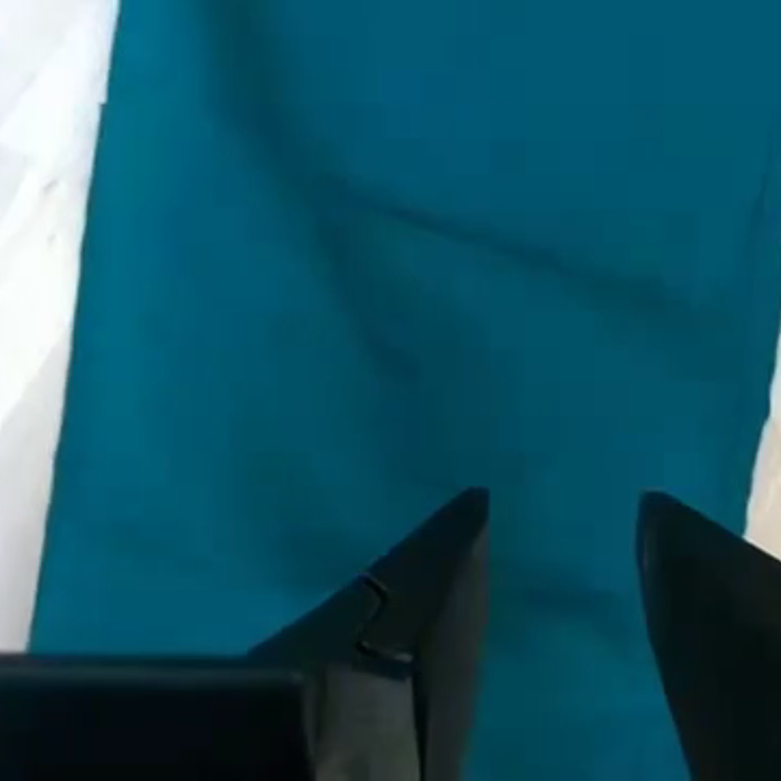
### I need to center on the cloth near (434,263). Shift left or right?
left

### How far away along the pointing direction is the cloth from the gripper fingertips in centimeters? Just the number.
13.7

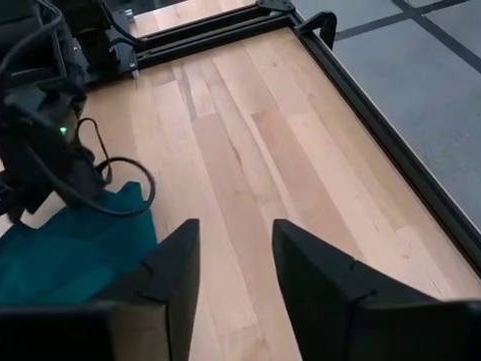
### I need to center on the cloth near (49,265). Shift left or right?
left

### How far away along the pointing direction is the cloth near (49,265) from the gripper fingertips in centimeters? Just the number.
25.5

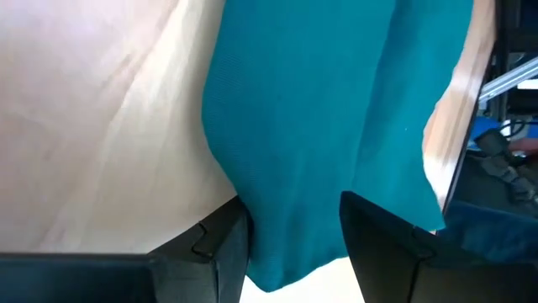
### I need to center on the cloth near (329,76). Shift left or right?
right

### How far away along the pointing direction is the cloth near (329,76) from the gripper fingertips in centimeters? Just the number.
4.2

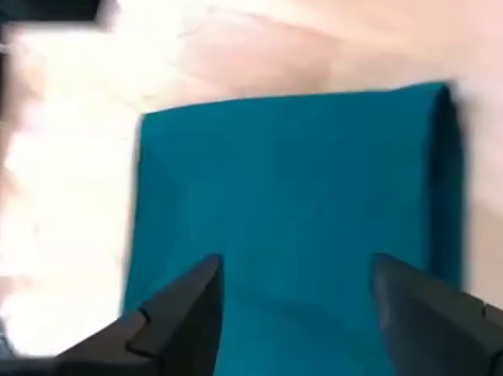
### How far away along the pointing direction is the cloth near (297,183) from the gripper fingertips in centimeters? Just the number.
11.1

